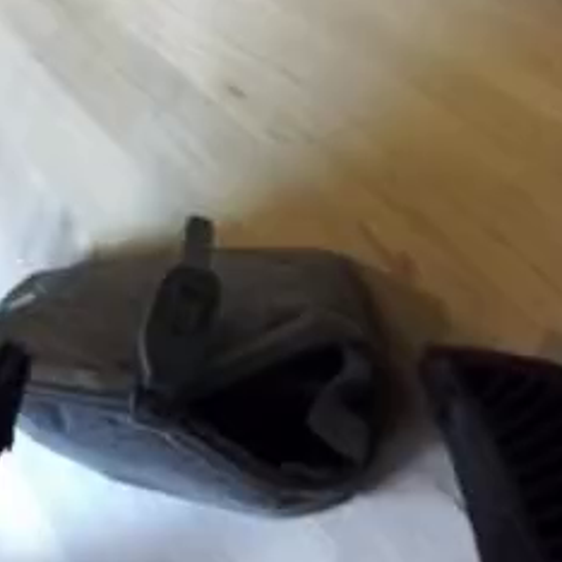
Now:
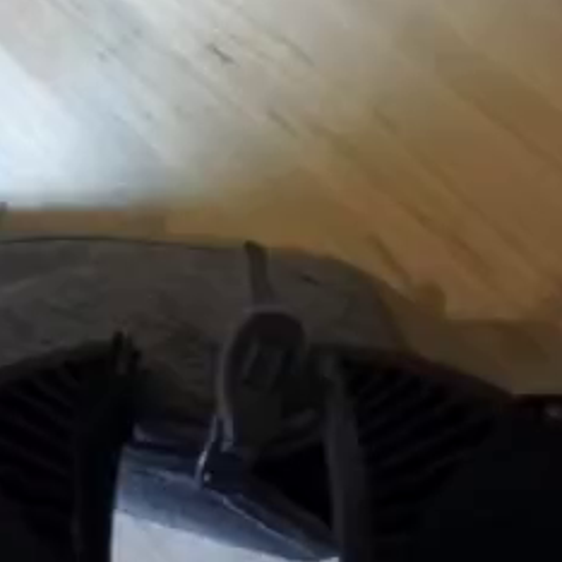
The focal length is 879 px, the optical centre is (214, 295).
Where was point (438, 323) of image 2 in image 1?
[411, 296]
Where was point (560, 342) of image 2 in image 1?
[510, 297]
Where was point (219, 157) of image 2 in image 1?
[241, 179]
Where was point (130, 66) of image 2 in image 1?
[177, 116]
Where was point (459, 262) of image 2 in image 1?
[423, 237]
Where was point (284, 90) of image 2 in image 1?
[283, 111]
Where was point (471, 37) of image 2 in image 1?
[416, 34]
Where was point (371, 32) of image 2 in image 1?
[342, 48]
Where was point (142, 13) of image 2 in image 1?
[184, 71]
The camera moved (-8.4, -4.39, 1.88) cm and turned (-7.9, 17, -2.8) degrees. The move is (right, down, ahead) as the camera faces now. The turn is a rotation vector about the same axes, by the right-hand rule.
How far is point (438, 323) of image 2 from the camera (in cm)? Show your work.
In image 1: (411, 296)
Lens distortion: small
Corrected for the turn = (411, 296) rotated by (7.9, -17, 2.8) degrees = (150, 178)
Disparity in x = 150 − 438 = -288 px
Pixels from centre = 150 − 214 = -64 px
Depth = (focal length × move right − pixels from centre × move ahead) ÷ disparity = (879 × (-8.4) − (-64) × 1.88) ÷ (-288) = (-7383.6 − (-120.32)) ÷ (-288) = -7263.28 ÷ (-288) = 25.2 cm
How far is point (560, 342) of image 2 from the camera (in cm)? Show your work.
In image 1: (510, 297)
Lens distortion: small
Corrected for the turn = (510, 297) rotated by (7.9, -17, 2.8) degrees = (242, 185)
Disparity in x = 242 − 560 = -318 px
Pixels from centre = 242 − 214 = 28 px
Depth = (focal length × move right − pixels from centre × move ahead) ÷ disparity = (879 × (-8.4) − 28 × 1.88) ÷ (-318) = (-7383.6 − 52.64) ÷ (-318) = -7436.24 ÷ (-318) = 23.4 cm
